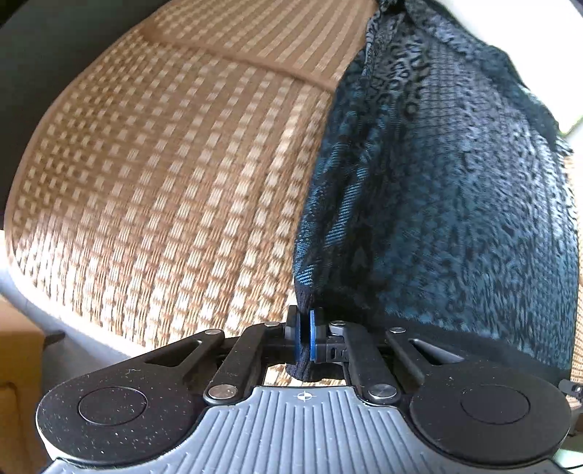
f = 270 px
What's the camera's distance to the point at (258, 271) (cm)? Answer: About 18.5 cm from the camera.
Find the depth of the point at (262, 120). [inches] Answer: 7.7 in.
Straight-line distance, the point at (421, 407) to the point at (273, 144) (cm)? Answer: ~19.2 cm
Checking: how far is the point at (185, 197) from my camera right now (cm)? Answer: 17.7 cm.
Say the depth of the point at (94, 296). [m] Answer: I'd say 0.155 m.
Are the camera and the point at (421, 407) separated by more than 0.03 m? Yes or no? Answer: yes
